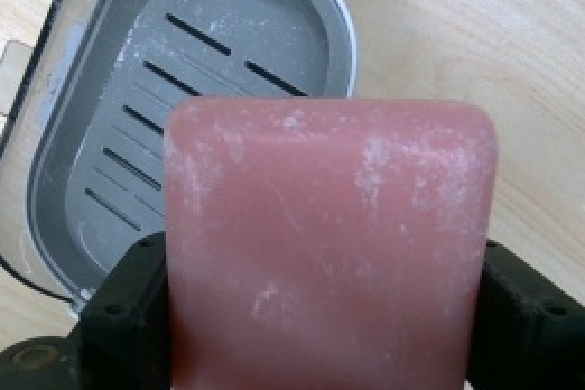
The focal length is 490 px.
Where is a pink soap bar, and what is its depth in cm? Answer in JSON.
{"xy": [328, 193], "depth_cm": 7.2}
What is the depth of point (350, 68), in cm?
12.9
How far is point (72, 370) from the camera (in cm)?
6.5
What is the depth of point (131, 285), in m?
0.079
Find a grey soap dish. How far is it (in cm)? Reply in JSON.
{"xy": [160, 34], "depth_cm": 15.8}
